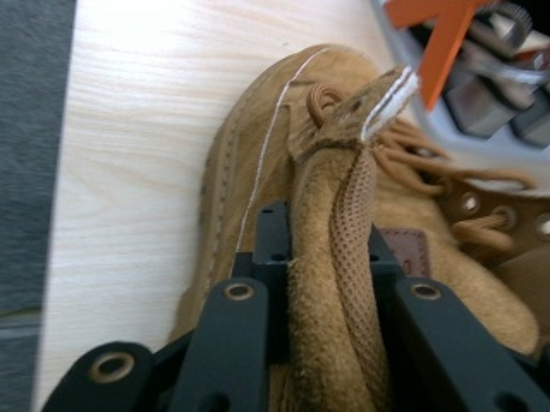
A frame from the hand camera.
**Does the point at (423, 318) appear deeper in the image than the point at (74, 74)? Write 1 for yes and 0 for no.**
0

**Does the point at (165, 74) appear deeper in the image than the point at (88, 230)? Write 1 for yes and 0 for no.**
1

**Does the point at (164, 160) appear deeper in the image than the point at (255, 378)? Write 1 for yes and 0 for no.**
1

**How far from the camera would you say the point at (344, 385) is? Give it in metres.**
0.064 m.

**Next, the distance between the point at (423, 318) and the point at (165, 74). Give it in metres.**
0.229 m.

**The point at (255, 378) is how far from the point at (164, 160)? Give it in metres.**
0.181 m.

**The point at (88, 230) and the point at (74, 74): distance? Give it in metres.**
0.097 m.

